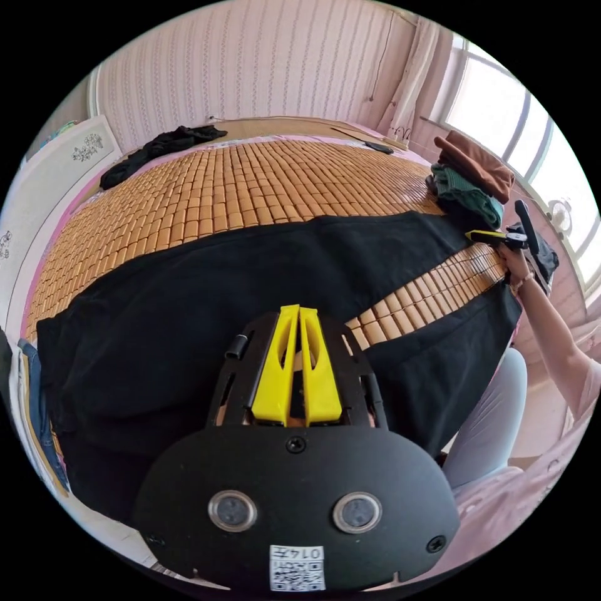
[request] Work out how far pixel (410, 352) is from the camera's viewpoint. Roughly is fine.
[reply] 8 in.
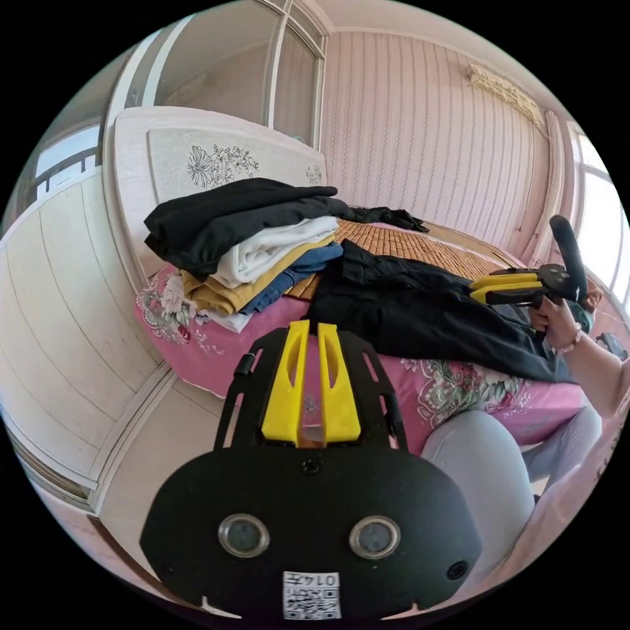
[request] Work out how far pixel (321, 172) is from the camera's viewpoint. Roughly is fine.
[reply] 75 in.
